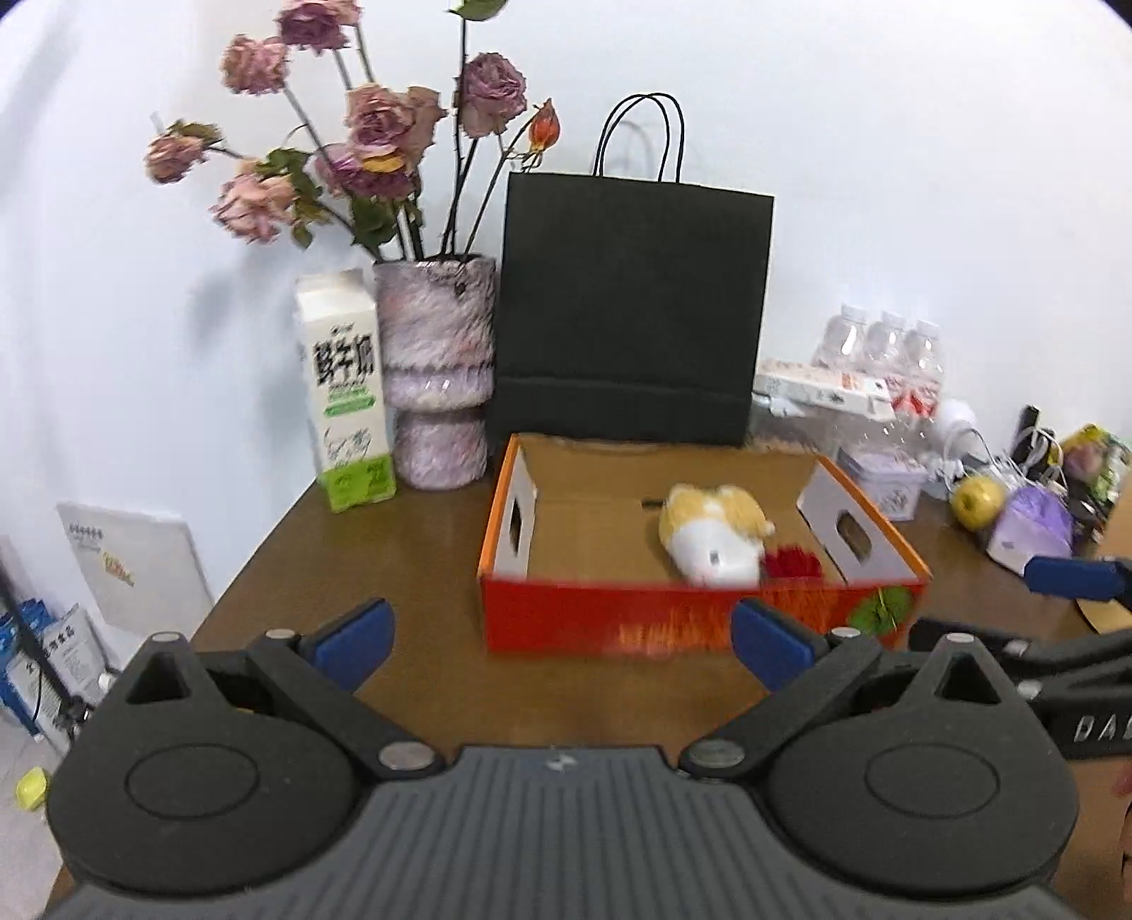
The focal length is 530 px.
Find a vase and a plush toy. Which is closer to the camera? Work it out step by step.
Vase: pixel (434, 308), depth ≈ 45.8 cm
Plush toy: pixel (713, 535), depth ≈ 40.3 cm
Compare the depths: 40.3 < 45.8
Closer: plush toy
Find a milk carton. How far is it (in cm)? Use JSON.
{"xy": [336, 308], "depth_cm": 43.5}
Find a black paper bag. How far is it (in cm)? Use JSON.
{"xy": [630, 285], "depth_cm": 46.4}
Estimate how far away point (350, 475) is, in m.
0.496
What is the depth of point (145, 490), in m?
0.695
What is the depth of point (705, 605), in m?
0.318
